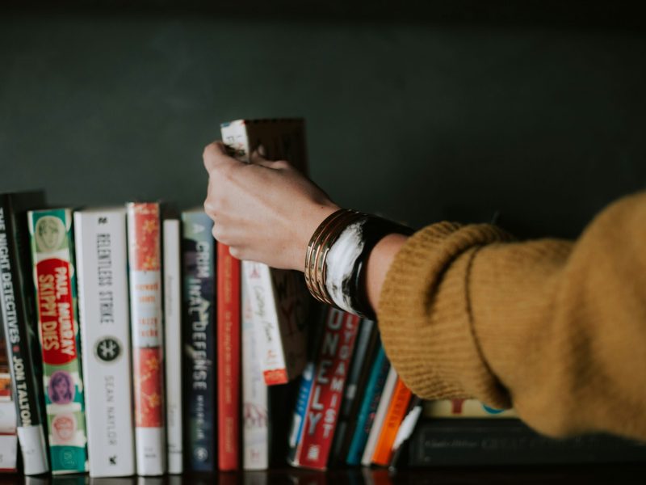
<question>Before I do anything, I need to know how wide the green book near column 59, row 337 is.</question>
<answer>0.033 m</answer>
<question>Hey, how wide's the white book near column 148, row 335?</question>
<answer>0.026 m</answer>
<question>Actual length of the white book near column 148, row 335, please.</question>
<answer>0.226 m</answer>
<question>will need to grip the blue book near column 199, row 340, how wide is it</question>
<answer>0.025 m</answer>
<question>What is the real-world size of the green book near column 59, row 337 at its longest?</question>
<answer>0.216 m</answer>
